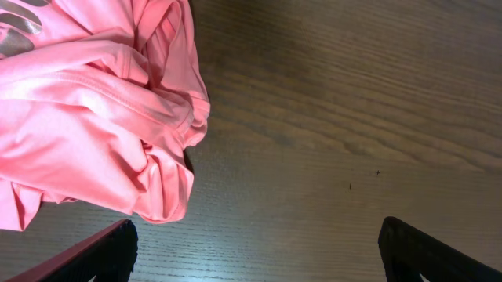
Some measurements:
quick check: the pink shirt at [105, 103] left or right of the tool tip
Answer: left
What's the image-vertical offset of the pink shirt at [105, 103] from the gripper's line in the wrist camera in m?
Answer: 0.018 up
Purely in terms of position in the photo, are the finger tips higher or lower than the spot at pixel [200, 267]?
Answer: higher
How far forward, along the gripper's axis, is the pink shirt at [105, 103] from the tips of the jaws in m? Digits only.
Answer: 0.101
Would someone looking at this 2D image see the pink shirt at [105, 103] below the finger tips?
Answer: no
